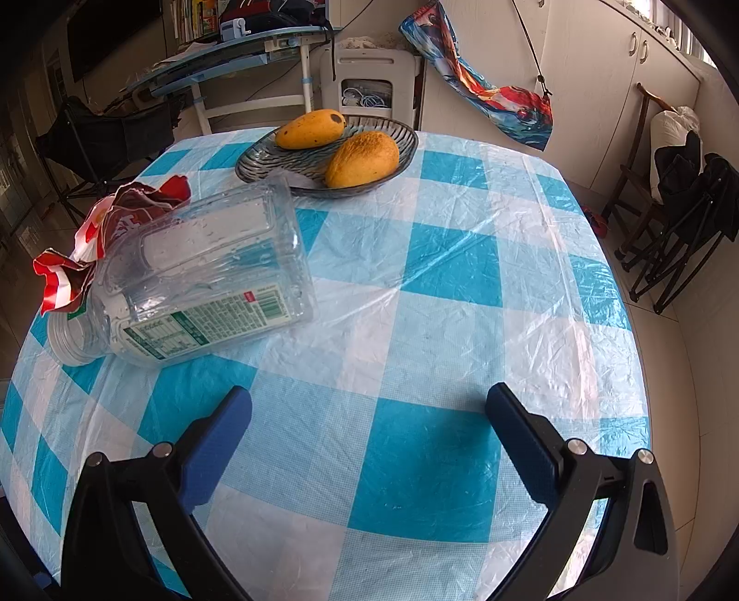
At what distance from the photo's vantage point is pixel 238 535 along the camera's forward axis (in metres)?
0.07

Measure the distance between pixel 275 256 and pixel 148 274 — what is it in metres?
0.05

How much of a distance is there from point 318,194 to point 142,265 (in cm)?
12.5

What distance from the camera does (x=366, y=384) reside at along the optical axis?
0.11 m

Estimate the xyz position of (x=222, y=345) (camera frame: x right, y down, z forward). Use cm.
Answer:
(-6.5, 1.5, 11.4)

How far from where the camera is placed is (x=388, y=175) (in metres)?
0.17

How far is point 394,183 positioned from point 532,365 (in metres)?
0.15

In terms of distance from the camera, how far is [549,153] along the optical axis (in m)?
0.81

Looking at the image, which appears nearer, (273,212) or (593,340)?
(273,212)

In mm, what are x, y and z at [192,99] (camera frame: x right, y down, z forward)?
(-800, -957, 828)

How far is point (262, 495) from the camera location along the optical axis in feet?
0.28

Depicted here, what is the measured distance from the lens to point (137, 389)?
0.11 m

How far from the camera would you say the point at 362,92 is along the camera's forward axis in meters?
0.81

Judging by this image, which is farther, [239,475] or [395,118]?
[395,118]

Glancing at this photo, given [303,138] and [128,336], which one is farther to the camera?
[303,138]

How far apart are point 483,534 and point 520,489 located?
0.90 inches

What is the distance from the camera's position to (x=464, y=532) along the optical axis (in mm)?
76

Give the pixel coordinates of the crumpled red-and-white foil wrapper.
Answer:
(116, 217)
